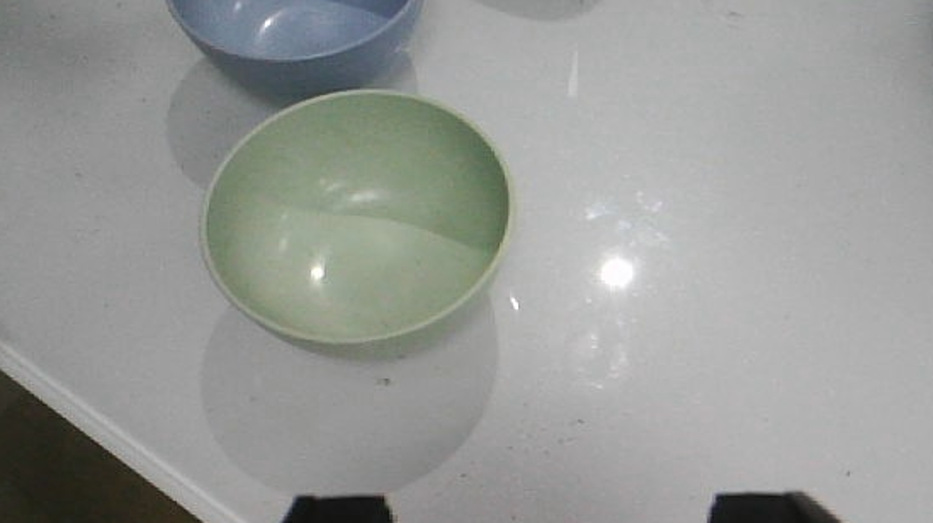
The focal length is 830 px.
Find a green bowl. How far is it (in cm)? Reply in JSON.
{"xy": [357, 219], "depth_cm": 41.9}
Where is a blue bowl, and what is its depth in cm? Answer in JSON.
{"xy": [296, 19], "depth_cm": 50.3}
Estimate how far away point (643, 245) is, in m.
0.426
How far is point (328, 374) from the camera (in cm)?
38.7
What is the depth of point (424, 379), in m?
0.387
